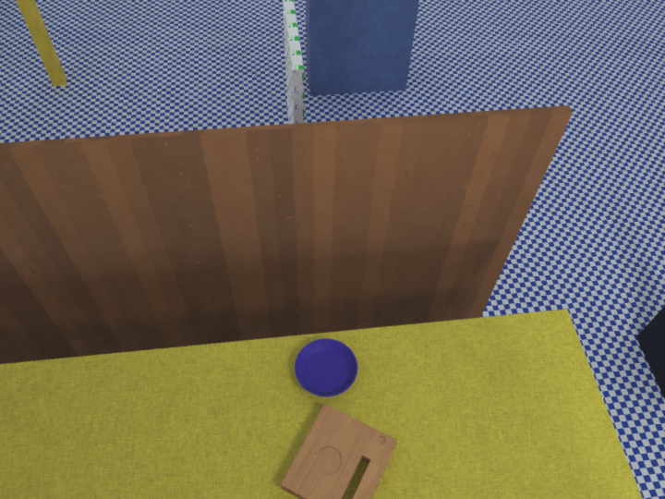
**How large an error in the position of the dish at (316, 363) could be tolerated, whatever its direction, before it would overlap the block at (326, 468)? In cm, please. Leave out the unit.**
1.3

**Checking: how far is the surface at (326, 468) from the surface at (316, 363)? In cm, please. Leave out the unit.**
19.2

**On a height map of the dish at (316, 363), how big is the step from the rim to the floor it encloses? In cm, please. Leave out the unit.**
1.7

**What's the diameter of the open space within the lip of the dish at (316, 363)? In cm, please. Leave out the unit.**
10.8

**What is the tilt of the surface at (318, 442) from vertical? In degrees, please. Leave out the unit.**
90

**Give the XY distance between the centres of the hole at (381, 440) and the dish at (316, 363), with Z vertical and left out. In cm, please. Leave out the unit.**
16.1

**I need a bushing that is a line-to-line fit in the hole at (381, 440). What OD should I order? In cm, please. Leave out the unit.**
1.4

